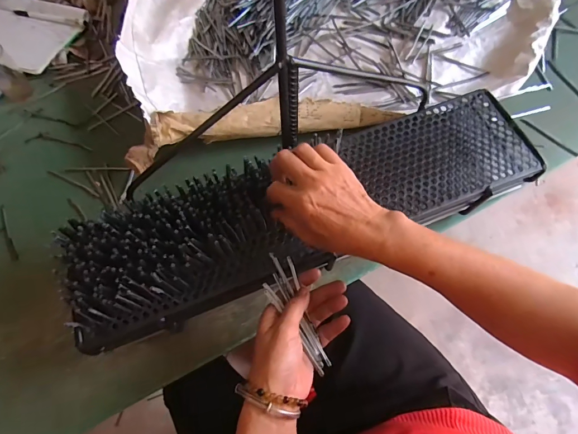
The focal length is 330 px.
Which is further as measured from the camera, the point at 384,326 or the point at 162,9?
the point at 162,9

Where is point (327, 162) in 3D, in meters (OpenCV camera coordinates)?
(0.037, -0.053, 0.320)

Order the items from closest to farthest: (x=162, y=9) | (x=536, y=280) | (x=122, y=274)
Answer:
(x=536, y=280) < (x=122, y=274) < (x=162, y=9)

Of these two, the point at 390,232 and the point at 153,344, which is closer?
the point at 390,232

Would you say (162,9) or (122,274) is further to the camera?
(162,9)

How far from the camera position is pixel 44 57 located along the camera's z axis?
601 mm

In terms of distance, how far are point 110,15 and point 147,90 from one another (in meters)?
0.259

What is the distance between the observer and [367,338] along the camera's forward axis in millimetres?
457

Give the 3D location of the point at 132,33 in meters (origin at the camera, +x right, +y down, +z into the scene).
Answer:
(-0.279, -0.326, 0.585)

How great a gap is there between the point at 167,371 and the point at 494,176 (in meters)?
0.499

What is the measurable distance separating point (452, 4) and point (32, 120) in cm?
81.3

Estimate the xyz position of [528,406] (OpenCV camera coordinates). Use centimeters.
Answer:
(65.3, 51.8, 90.9)

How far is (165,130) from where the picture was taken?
504 millimetres

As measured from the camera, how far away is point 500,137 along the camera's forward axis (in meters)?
0.452

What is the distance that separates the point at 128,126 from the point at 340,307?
471 millimetres

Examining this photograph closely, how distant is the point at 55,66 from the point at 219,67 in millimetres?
303

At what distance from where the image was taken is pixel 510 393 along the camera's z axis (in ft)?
3.061

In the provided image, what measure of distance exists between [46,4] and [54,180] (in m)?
0.392

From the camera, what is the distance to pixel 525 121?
562mm

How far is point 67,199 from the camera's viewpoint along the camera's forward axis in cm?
51.8

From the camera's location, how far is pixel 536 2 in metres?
0.618

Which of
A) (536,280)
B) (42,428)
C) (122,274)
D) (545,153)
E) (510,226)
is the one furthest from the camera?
(510,226)

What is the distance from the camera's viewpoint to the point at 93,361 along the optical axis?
43.0 centimetres
